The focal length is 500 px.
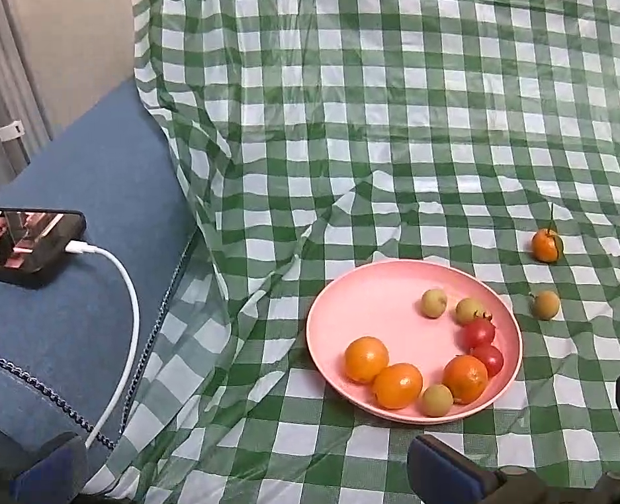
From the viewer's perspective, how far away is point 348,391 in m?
0.391

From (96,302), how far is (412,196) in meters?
0.442

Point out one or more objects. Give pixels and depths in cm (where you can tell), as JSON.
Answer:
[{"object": "stem", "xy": [551, 224]}, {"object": "small tan fruit", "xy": [546, 305], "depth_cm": 45.4}, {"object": "blue armrest", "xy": [51, 300], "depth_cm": 30.3}, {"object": "pink plate", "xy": [368, 300], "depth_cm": 47.9}, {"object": "checked cloth", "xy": [462, 108], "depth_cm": 68.8}]

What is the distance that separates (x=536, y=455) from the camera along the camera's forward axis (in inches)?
13.25

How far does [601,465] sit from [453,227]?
336mm

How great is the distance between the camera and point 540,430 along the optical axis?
355 millimetres

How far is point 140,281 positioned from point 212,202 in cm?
21.1

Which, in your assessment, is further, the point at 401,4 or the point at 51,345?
the point at 401,4

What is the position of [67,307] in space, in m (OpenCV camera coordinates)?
(-0.166, 0.035, 0.308)

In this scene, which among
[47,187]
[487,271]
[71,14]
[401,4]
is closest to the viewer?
[47,187]

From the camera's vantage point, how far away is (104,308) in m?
0.333

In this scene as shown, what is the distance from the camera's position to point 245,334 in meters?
0.445

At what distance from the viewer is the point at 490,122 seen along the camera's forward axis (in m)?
0.684

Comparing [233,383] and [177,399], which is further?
[233,383]

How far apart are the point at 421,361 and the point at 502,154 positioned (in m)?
0.395

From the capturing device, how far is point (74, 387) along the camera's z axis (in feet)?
0.930

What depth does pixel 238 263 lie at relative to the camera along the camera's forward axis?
0.535 m

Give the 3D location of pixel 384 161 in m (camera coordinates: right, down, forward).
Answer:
(0.106, -0.128, 0.686)
